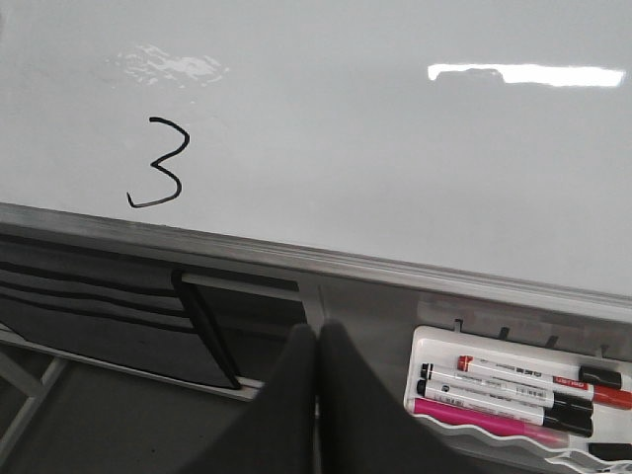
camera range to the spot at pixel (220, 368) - 665 millimetres
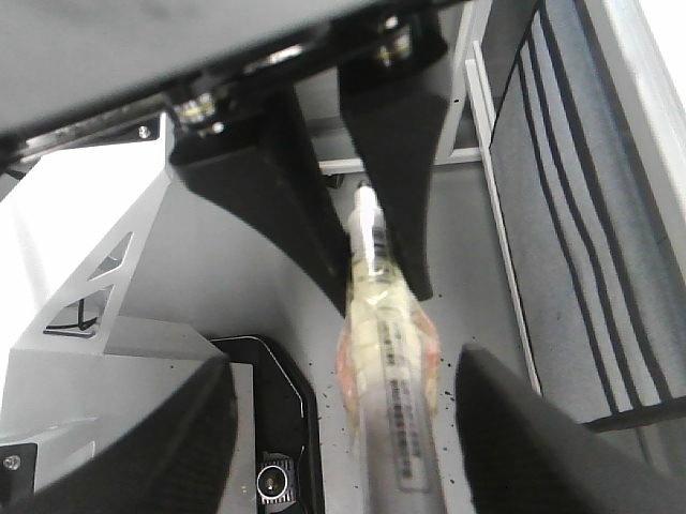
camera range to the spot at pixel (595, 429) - 476 millimetres
